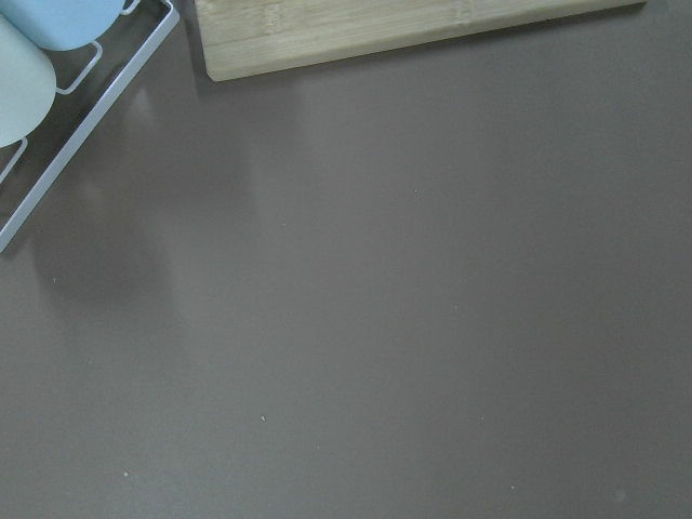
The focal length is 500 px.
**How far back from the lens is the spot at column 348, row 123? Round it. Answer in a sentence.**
It's roughly 15 in from the lens.

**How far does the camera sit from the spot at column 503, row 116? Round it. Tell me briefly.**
Roughly 15 in from the viewpoint.

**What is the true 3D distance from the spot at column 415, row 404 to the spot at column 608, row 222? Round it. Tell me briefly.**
Around 8 in.

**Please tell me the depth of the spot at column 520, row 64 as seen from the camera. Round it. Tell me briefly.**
Estimated at 15 in.

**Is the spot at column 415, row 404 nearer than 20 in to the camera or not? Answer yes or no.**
Yes

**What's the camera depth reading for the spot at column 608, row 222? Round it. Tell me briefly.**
Maybe 14 in.

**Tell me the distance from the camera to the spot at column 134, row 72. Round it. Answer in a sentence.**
It's roughly 15 in from the lens.

